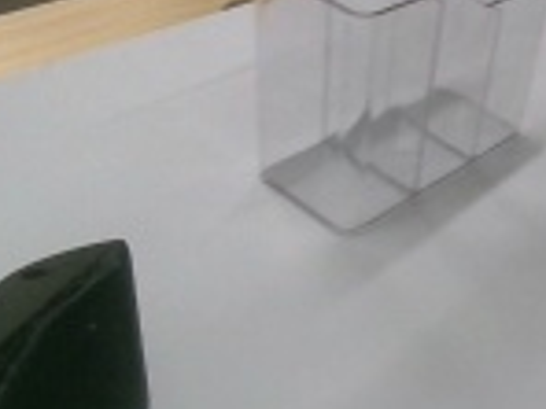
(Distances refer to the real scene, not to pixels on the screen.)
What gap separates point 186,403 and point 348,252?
9.3cm

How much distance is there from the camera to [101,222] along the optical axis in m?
0.34

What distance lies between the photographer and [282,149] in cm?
34.0

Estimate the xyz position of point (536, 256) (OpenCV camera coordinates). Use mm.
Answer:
(110, 22, 323)

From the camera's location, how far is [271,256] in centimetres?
32.5

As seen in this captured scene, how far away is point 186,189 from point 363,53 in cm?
11.3

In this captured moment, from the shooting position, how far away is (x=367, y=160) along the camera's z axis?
315 mm

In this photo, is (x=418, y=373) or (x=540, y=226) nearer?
(x=418, y=373)

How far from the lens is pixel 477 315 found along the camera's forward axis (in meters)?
0.30

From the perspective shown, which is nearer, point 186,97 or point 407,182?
point 407,182

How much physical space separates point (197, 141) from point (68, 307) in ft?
1.01

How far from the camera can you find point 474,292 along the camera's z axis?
12.09 inches

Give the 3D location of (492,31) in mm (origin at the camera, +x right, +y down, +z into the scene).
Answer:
(91, -73, 325)

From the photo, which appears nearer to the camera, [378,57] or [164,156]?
[378,57]

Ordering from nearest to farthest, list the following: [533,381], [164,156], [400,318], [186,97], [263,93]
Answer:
[533,381] < [400,318] < [263,93] < [164,156] < [186,97]

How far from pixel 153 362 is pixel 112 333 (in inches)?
8.01

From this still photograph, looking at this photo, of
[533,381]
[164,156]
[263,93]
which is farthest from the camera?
[164,156]

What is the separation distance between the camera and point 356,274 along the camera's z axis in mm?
317

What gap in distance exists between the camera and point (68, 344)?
0.08m

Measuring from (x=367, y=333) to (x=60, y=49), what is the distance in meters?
0.28

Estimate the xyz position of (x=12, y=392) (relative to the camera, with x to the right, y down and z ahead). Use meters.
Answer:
(-0.021, 0.015, 0.071)

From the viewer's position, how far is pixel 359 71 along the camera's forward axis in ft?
0.93
